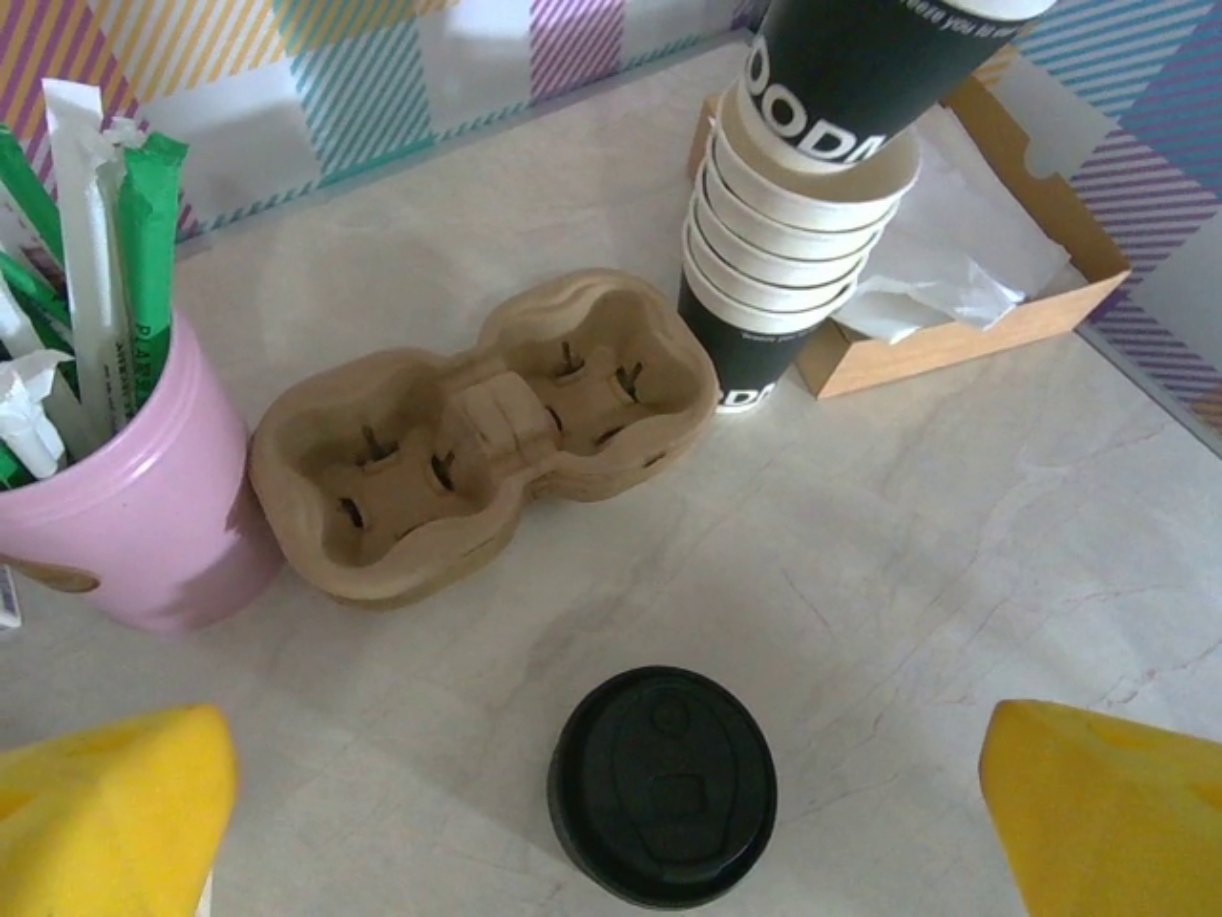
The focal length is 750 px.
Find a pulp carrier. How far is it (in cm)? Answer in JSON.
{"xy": [478, 432], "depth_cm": 34.5}
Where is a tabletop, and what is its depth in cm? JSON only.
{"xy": [917, 556], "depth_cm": 42.2}
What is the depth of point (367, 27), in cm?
46.5
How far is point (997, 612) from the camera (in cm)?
41.1
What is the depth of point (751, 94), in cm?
28.9
